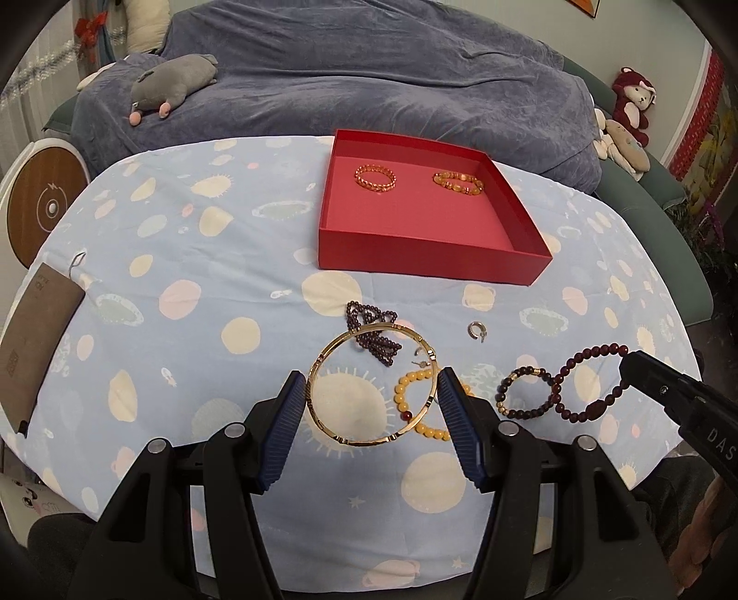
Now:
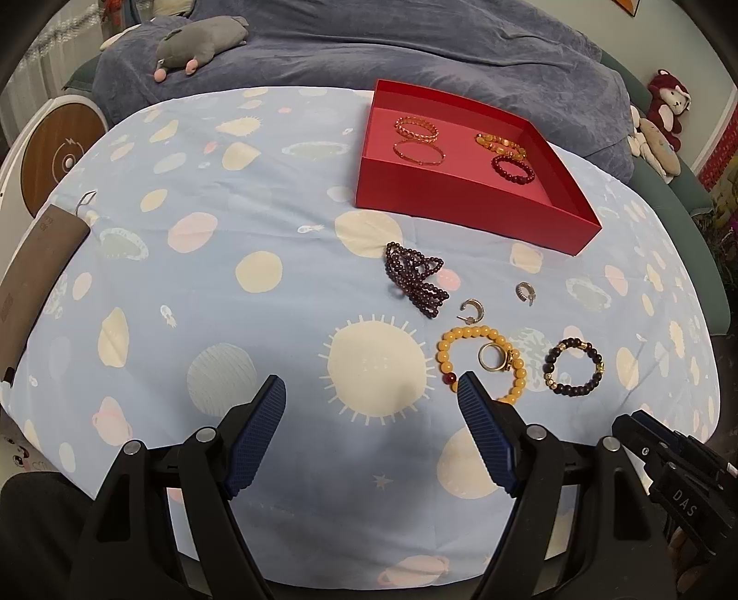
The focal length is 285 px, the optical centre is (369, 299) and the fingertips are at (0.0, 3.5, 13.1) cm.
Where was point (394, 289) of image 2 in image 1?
[355, 343]
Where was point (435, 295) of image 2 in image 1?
[390, 346]
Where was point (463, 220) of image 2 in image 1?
[417, 270]
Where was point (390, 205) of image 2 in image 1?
[350, 264]
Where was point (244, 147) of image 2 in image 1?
[218, 211]
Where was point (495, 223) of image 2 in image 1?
[448, 269]
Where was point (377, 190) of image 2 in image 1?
[337, 254]
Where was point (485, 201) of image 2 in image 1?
[436, 252]
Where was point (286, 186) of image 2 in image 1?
[258, 251]
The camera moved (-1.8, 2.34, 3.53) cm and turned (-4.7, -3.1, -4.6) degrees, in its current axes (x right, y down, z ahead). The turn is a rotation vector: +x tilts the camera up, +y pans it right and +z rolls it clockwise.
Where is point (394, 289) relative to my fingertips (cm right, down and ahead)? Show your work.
Same point in image 1: (355, 343)
Lens distortion: small
With the camera's turn undone = (355, 343) rotated by (4.7, 3.1, 4.6) degrees = (368, 319)
Disparity in y = 319 - 289 = 30 px
Pixels from centre = 319 - 299 = 20 px
Depth = (focal length * move down - pixels from centre * move ahead) / disparity = (285 * 2.34 - 20 * 3.53) / 30 = (666.9 - 70.6) / 30 = 596.3 / 30 = 19.9 cm
Right of the camera = (x - centre x) * depth / focal length = (394 - 369) * 19.9 / 285 = 1.7 cm
Down from the camera = (y - centre y) * depth / focal length = (289 - 299) * 19.9 / 285 = -0.7 cm
From the fingertips = (right, down, depth) - fingertips = (1.7, -0.7, 19.9) - (0.0, 3.5, 13.1) = (1.7, -4.2, 6.8) cm
Between the fingers? no
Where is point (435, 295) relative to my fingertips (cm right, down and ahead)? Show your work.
Same point in image 1: (390, 346)
Lens distortion: small
With the camera's turn undone = (390, 346) rotated by (4.7, 3.1, 4.6) degrees = (402, 325)
Disparity in x = 402 - 435 = -33 px
Pixels from centre = 402 - 369 = 33 px
Depth = (focal length * move right - pixels from centre * move ahead) / disparity = (285 * (-1.8) - 33 * 3.53) / (-33) = (-513 - 116.49) / (-33) = -629.49 / (-33) = 19.1 cm
Right of the camera = (x - centre x) * depth / focal length = (435 - 369) * 19.1 / 285 = 4.4 cm
Down from the camera = (y - centre y) * depth / focal length = (295 - 299) * 19.1 / 285 = -0.3 cm
From the fingertips = (right, down, depth) - fingertips = (4.4, -0.3, 19.1) - (0.0, 3.5, 13.1) = (4.4, -3.8, 6.0) cm
Between the fingers? no
